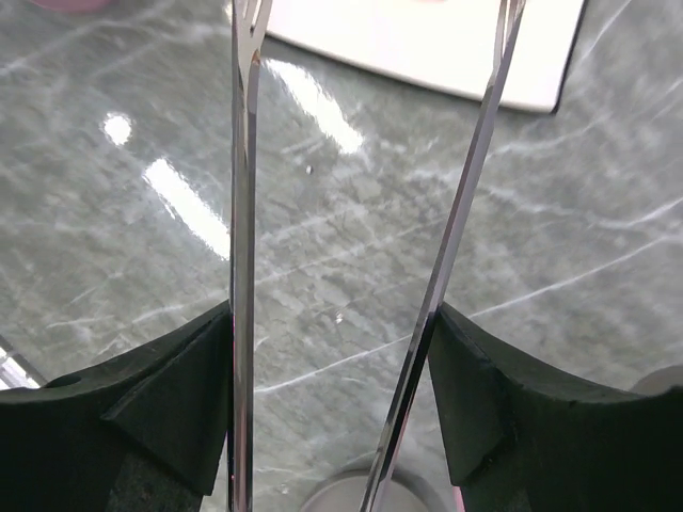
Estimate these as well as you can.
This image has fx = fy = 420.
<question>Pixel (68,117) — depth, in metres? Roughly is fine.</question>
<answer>It's 0.30 metres away.</answer>
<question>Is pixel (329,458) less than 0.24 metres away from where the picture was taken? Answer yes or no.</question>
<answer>no</answer>
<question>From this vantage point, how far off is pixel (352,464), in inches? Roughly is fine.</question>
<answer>13 inches from the camera.</answer>
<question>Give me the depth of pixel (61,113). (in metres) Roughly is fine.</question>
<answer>The depth is 0.30 metres.</answer>
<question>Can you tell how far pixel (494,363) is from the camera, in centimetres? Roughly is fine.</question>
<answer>About 9 centimetres.</answer>
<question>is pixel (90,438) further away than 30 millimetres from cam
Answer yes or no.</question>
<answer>yes</answer>
